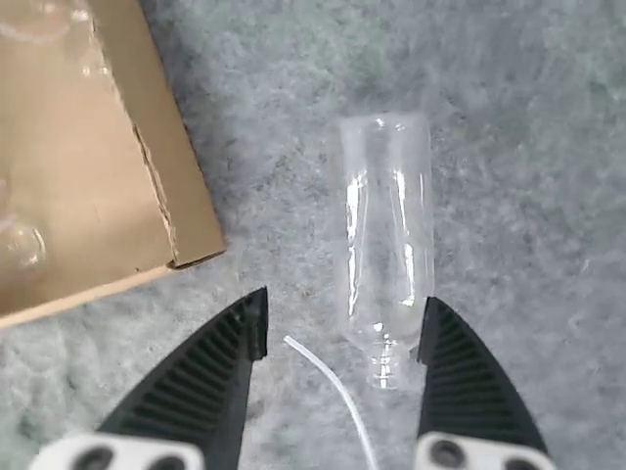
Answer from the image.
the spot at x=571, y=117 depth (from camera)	7.4 in
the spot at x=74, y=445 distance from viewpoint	2.9 in
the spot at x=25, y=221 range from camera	10.0 in
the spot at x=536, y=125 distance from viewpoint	7.5 in
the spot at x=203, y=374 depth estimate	3.9 in
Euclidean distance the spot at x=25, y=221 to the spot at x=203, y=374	8.5 in
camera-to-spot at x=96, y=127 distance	9.6 in
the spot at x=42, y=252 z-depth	10.0 in
